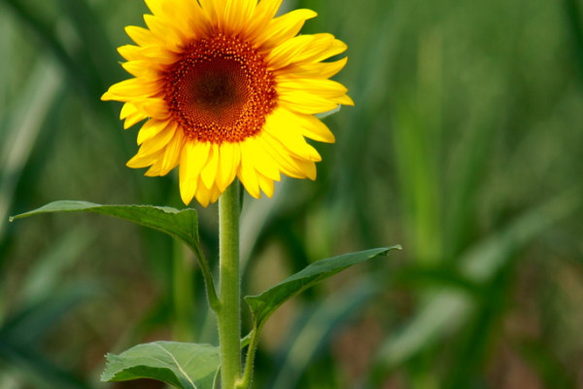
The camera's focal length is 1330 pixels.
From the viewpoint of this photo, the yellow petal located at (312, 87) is 79 centimetres away.
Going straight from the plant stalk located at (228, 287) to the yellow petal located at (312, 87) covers 13 centimetres.
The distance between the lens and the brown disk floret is 82 centimetres.
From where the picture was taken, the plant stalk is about 79 centimetres away.
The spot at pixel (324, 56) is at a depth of 79 centimetres.
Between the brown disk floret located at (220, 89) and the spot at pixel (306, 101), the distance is 6 centimetres.
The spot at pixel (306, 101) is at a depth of 79 centimetres.
